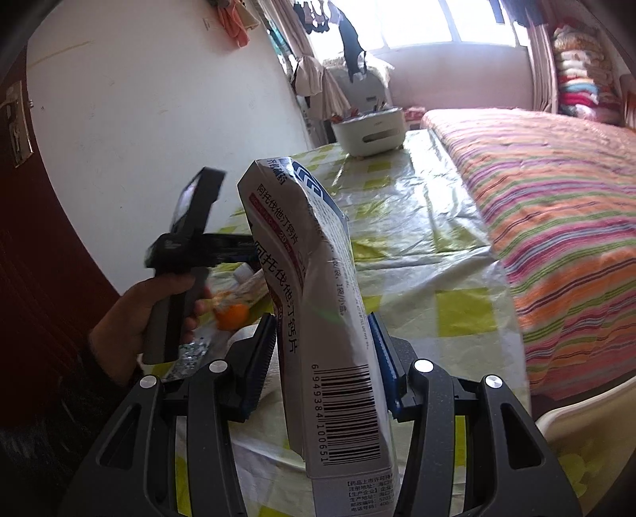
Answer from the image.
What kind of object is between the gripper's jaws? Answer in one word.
Box
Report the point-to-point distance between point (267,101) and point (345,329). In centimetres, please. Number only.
138.0
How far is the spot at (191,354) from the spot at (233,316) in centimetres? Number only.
7.4
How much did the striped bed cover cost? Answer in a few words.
Can't tell from the photo.
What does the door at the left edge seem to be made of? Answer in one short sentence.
It seems to be made of dark reddish-brown wood.
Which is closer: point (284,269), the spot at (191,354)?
point (284,269)
